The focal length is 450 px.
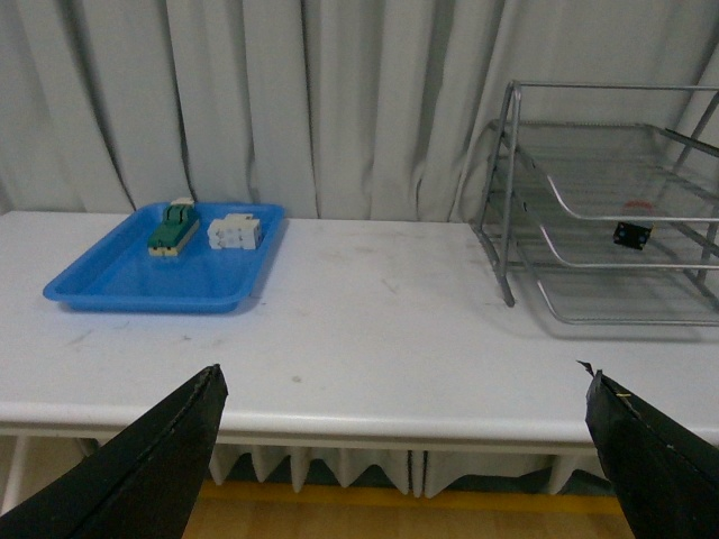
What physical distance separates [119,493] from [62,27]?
783 millimetres

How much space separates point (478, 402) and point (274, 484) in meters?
0.94

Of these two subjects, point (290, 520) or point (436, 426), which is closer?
point (436, 426)

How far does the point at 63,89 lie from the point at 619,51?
0.81 metres

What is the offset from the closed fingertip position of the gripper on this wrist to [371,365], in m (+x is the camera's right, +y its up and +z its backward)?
(0.004, -0.076, -0.390)

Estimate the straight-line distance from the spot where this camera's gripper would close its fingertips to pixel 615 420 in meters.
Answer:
0.04

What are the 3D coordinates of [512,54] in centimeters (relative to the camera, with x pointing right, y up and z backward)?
(21.4, 31.0, -62.1)

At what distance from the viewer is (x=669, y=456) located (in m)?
0.08

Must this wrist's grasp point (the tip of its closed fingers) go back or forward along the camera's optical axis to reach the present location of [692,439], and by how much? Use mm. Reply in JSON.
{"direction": "back", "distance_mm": 24}

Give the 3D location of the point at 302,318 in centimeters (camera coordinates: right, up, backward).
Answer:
(-7.0, -5.3, -56.1)

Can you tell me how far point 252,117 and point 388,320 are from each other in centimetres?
38.2

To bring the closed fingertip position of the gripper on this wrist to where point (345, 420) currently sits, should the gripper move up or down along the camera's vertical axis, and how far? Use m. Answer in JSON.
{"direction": "down", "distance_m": 0.115}

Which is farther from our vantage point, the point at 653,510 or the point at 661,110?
the point at 661,110

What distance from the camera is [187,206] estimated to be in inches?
29.27

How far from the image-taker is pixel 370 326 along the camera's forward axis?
550mm

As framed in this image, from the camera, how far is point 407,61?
2.048 feet

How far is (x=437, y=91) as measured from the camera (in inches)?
26.51

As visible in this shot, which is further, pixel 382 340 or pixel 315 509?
pixel 315 509

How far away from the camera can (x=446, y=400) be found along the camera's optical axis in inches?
17.73

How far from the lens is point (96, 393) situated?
448 millimetres

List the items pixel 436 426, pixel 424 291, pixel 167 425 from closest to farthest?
1. pixel 167 425
2. pixel 436 426
3. pixel 424 291

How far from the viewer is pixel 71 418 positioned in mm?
423

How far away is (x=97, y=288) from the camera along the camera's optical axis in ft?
2.00

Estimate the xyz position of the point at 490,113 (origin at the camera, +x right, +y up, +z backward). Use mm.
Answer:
(196, 243, -669)

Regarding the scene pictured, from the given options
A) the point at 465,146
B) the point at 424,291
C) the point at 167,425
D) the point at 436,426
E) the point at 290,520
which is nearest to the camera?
the point at 167,425

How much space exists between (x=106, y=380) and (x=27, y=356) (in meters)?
0.11

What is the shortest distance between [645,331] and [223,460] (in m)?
1.02
